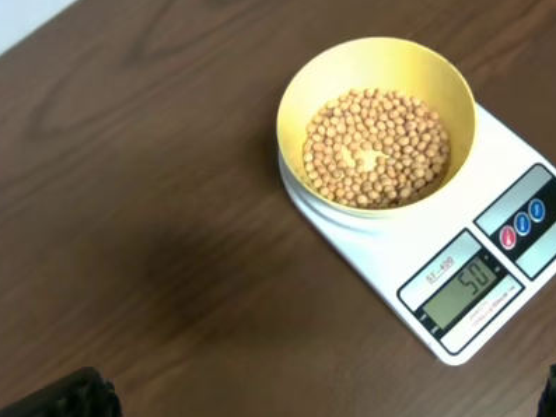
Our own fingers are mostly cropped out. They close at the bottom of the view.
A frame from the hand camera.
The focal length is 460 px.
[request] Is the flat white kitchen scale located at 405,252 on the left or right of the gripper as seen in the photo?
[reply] I'd say right.
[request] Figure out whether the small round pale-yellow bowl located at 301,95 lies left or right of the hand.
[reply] Hmm, left.
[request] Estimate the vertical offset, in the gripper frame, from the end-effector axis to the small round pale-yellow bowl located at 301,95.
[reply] You'd move 2.5 cm up.
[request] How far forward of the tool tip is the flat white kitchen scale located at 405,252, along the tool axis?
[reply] That'd be 20.1 cm.
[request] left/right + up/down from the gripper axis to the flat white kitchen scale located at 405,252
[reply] Move the gripper 5.0 cm right and 7.1 cm down.
